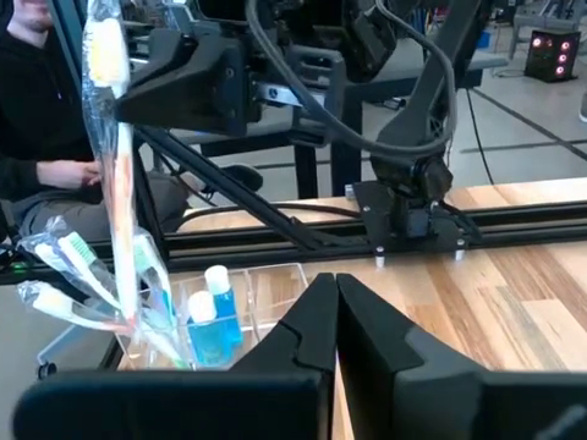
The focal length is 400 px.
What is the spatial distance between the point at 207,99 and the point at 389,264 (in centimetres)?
36.2

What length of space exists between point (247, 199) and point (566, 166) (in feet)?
9.384

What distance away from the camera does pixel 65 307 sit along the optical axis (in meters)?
0.288

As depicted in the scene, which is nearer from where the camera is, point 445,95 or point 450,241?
point 445,95

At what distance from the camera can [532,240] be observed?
53.7 centimetres

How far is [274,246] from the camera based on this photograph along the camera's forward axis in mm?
563

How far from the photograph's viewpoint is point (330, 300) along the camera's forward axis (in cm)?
8.6

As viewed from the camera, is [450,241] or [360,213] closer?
[450,241]

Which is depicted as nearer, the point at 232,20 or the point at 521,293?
the point at 232,20

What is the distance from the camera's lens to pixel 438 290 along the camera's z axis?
479 millimetres

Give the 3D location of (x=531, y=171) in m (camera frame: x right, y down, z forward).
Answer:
(1.574, -0.320, 2.601)

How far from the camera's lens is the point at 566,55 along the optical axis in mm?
4078

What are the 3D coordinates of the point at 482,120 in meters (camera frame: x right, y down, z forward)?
(1.678, -0.885, 3.503)

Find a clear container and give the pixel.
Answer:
[263, 284]

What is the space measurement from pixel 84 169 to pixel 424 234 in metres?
0.840

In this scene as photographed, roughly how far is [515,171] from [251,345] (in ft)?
8.882

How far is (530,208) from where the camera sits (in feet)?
1.923

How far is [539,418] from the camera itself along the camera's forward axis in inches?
1.40
